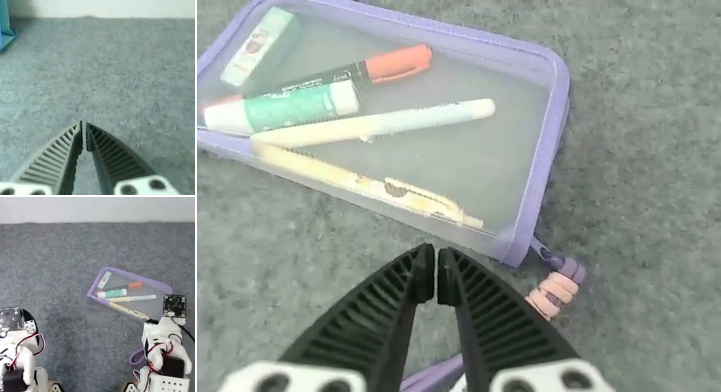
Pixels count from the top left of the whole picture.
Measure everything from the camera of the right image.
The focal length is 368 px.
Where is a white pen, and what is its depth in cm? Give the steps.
Pixel: (385, 123)
Endpoints: (262, 143), (495, 109)
Size in pixels = √((495 - 262)² + (143 - 109)²) = 235 px
Actual size ≈ 14.1 cm
Depth = focal length × actual size / size in pixels = 368 × 14.1 / 235 = 22.1 cm
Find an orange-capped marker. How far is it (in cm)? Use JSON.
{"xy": [361, 72], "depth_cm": 23.9}
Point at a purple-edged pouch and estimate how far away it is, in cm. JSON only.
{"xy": [484, 164], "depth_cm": 22.0}
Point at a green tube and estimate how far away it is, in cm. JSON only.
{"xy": [288, 108], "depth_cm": 22.7}
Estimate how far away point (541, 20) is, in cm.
25.7
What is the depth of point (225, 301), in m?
0.193
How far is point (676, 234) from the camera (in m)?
0.209
